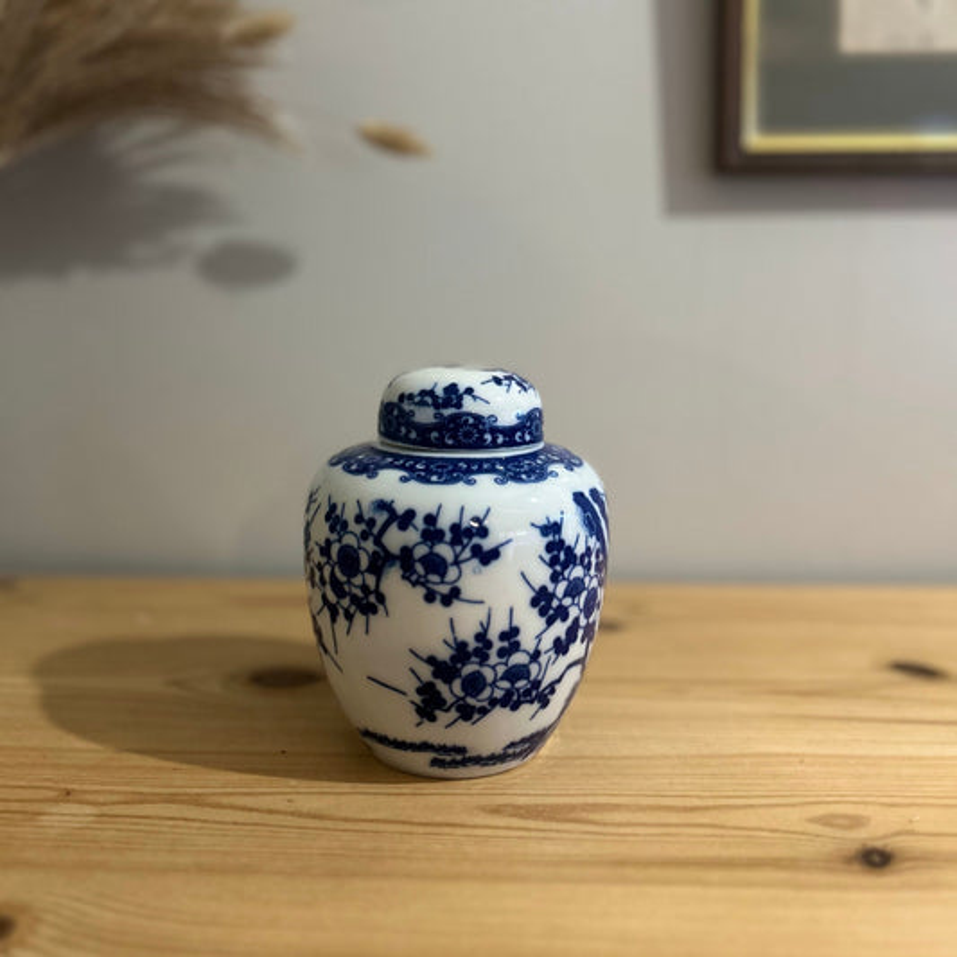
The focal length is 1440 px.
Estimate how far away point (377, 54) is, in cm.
72.1
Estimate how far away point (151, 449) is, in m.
0.770
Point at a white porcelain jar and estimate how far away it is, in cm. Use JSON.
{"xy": [456, 575], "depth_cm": 51.5}
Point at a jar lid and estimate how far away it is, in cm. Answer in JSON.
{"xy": [460, 410], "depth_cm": 53.0}
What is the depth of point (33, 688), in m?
0.609
